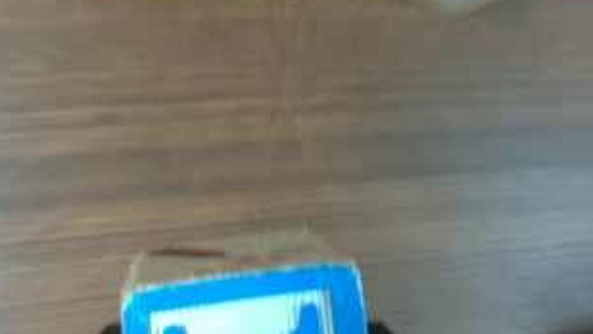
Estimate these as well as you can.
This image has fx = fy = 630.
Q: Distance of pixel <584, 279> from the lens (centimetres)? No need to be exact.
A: ~18 cm
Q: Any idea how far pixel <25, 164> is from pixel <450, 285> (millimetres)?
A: ~111 mm
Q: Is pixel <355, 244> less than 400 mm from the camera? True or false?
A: true
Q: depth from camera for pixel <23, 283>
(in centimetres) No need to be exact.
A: ~14 cm
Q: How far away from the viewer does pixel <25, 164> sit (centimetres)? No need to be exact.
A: ~14 cm
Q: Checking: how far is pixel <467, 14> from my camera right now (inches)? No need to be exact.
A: ~7 in
